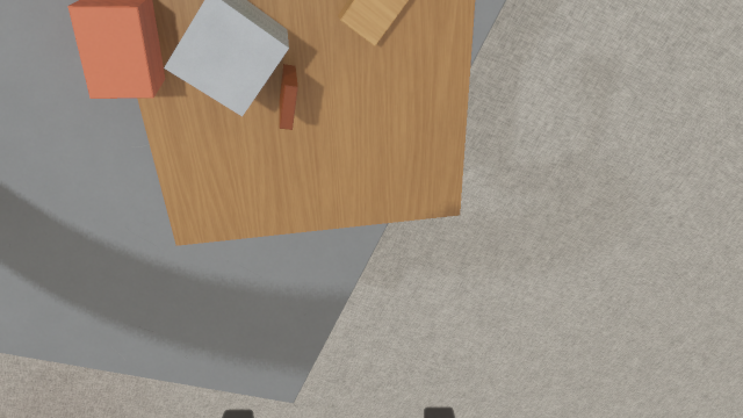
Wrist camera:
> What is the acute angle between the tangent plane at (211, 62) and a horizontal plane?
0 degrees
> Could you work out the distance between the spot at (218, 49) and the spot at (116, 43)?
6.6 cm
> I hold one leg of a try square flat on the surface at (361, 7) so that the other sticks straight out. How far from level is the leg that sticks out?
90 degrees
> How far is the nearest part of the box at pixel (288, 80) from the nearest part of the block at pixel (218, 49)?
1.2 cm
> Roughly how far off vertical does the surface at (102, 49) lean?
90 degrees
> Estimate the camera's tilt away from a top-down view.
32 degrees
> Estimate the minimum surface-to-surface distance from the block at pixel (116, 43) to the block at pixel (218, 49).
1.3 cm
